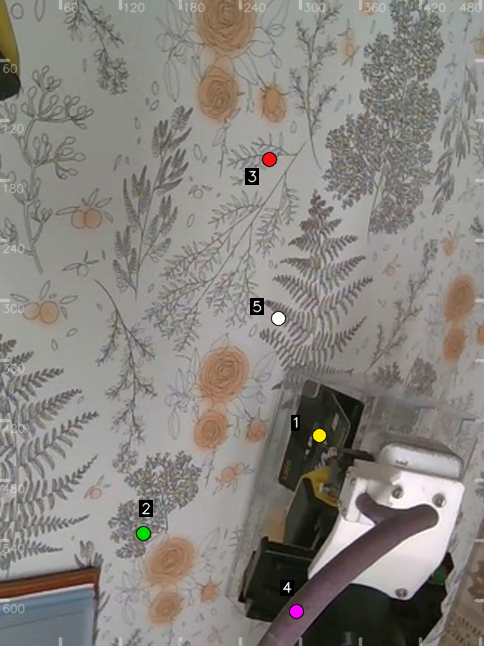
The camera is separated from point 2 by 39.3 cm.
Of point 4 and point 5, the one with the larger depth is point 5.
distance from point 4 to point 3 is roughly 28.0 cm
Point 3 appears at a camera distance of 37.6 cm.
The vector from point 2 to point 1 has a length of 14.5 cm.
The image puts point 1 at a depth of 42.2 cm.
